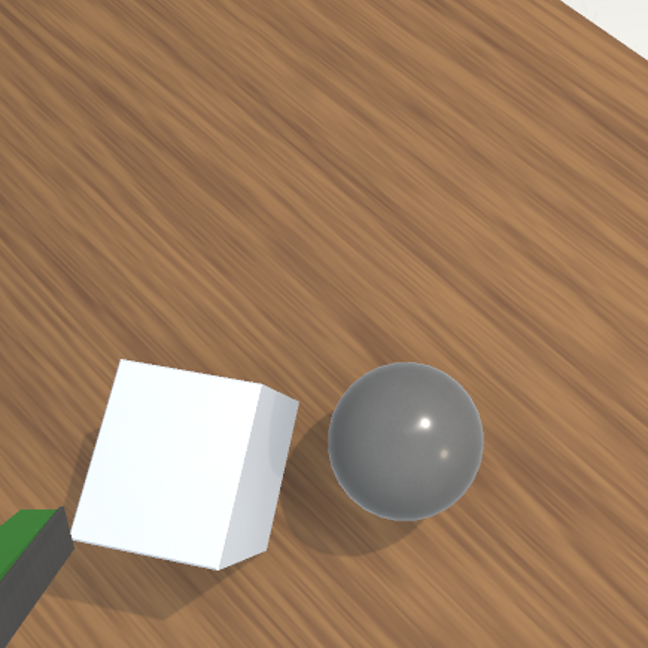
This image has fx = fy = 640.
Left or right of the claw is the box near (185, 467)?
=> left
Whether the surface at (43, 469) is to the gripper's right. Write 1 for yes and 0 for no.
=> 0
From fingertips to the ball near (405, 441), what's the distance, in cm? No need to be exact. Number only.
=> 12
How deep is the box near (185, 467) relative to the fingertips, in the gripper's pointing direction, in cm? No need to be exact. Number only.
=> 11
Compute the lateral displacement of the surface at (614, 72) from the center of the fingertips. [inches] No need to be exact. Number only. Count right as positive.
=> 4
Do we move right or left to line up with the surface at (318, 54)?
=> left
